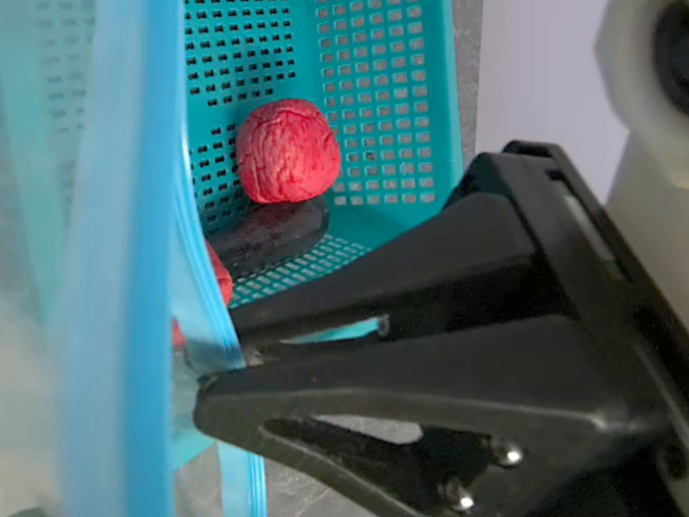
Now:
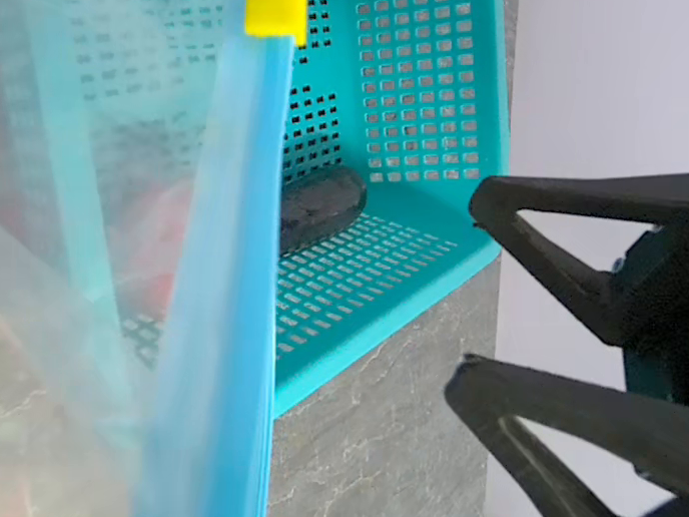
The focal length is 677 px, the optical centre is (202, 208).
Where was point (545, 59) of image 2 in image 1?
[507, 85]
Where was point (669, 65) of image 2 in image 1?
hidden
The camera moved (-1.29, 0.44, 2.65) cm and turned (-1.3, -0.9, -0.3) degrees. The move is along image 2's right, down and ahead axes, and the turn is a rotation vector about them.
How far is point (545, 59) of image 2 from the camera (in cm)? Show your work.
Same point in image 1: (507, 85)
Lens distortion: small, but non-square pixels can throw off triangulation
Depth by eye ~ 75.7 cm
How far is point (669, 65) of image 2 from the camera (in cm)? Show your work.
Same point in image 1: hidden, so can't triangulate
Depth by eye ~ 67.9 cm
